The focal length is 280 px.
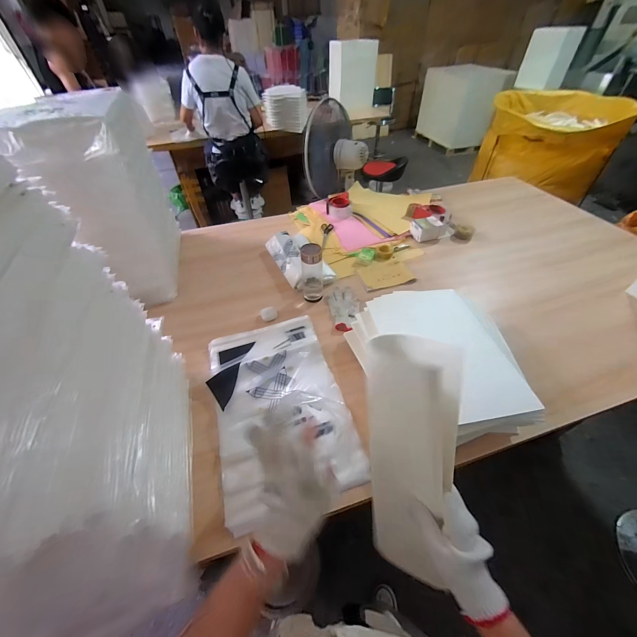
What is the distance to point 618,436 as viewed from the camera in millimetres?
1398

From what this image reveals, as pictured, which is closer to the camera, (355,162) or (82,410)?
(82,410)

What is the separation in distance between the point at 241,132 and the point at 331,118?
854 millimetres

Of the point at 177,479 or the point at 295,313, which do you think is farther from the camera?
the point at 295,313

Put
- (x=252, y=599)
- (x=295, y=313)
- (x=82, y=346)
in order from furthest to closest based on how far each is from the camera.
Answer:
(x=295, y=313) → (x=82, y=346) → (x=252, y=599)

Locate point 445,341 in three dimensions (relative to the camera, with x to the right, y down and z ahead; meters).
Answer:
(0.300, 0.055, 0.656)

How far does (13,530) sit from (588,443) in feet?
6.598

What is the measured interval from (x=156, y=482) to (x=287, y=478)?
9.28 inches

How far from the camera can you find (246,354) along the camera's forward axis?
0.771 metres

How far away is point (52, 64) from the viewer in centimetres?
177.5

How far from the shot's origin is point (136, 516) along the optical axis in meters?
0.356

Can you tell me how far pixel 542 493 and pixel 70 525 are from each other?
1.607 meters

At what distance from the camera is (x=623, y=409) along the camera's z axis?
1.449 metres

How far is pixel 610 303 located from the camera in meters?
0.924

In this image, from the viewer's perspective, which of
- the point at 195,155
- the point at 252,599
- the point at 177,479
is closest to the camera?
the point at 252,599

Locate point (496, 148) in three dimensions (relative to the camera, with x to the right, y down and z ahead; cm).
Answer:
(121.7, -116.3, 190.2)

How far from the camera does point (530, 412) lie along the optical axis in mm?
558

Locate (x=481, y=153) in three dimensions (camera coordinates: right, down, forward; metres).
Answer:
(1.200, -1.209, 2.042)

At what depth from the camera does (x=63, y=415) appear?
0.949 ft

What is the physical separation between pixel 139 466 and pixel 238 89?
6.813ft

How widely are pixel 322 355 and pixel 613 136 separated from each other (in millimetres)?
2105

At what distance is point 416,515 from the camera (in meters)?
0.366

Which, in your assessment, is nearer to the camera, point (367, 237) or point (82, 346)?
point (82, 346)
